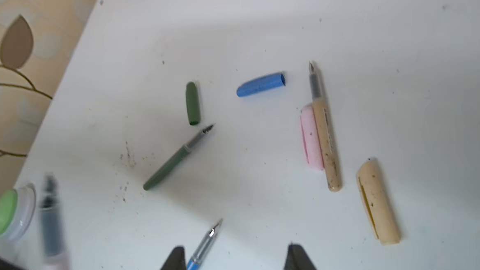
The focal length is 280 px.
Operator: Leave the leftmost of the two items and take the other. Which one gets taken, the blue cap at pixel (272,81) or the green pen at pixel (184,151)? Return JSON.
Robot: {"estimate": "the blue cap"}
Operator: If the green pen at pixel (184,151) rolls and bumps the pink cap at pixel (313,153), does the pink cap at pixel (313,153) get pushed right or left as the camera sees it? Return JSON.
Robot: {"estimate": "right"}
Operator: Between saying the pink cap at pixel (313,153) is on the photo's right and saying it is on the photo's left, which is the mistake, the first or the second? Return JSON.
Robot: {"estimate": "the second"}
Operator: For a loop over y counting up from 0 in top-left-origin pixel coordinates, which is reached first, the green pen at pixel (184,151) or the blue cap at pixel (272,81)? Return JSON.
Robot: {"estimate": "the blue cap"}
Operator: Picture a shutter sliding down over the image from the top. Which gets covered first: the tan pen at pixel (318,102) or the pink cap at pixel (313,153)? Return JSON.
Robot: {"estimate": "the tan pen"}
